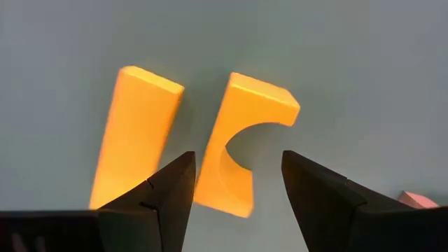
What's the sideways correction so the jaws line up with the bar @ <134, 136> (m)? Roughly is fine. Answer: Best guess: 0.06 m to the left.
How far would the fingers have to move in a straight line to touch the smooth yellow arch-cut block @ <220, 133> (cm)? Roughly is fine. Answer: That's about 2 cm.
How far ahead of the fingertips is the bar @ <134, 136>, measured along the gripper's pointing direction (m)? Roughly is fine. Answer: About 0.01 m.
